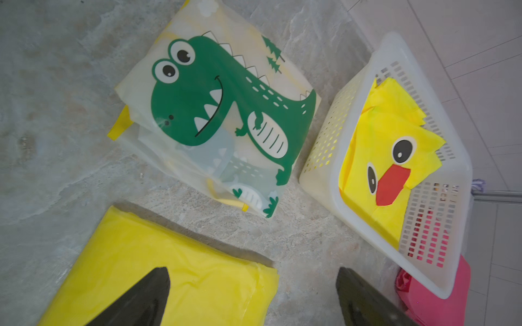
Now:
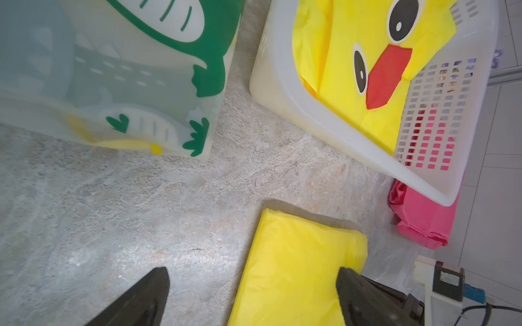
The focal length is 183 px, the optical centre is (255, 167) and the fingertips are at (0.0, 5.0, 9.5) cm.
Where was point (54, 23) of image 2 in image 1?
[228, 146]
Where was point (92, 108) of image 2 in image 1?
[228, 183]
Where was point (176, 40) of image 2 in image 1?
[273, 157]
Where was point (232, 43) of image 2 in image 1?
[297, 158]
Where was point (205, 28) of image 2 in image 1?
[287, 152]
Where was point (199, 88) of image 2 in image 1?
[278, 181]
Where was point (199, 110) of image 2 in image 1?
[276, 192]
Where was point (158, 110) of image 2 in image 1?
[256, 189]
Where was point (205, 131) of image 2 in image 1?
[276, 204]
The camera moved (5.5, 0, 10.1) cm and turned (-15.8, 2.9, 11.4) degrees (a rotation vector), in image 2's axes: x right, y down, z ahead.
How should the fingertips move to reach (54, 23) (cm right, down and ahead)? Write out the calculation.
In image 1: (228, 146)
Lens distortion: small
Corrected for the turn = (228, 146) rotated by (15.8, -2.9, -11.4) degrees = (207, 99)
Disparity in x = 207 − 54 = 153 px
Pixels from centre = 207 − 255 = -48 px
Depth = (focal length × move right − pixels from centre × move ahead) ÷ disparity = (183 × 5.5 − (-48) × 10.1) ÷ 153 = (1006.5 − (-484.8)) ÷ 153 = 1491.3 ÷ 153 = 9.7 cm
Right of the camera ≈ -10.7 cm
Down from the camera ≈ -7.2 cm
Offset = (right, down, depth) − fingertips = (-10.7, -7.2, 9.7) − (0.0, 5.0, 9.5) = (-10.7, -12.2, 0.2) cm
Between the fingers? no
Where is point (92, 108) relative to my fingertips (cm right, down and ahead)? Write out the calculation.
In image 1: (228, 183)
Lens distortion: small
Corrected for the turn = (228, 183) rotated by (15.8, -2.9, -11.4) degrees = (217, 138)
Disparity in x = 217 − 92 = 125 px
Pixels from centre = 217 − 255 = -38 px
Depth = (focal length × move right − pixels from centre × move ahead) ÷ disparity = (183 × 5.5 − (-38) × 10.1) ÷ 125 = (1006.5 − (-383.8)) ÷ 125 = 1390.3 ÷ 125 = 11.1 cm
Right of the camera ≈ -10.0 cm
Down from the camera ≈ -3.4 cm
Offset = (right, down, depth) − fingertips = (-10.0, -3.4, 11.1) − (0.0, 5.0, 9.5) = (-10.0, -8.4, 1.6) cm
Between the fingers? no
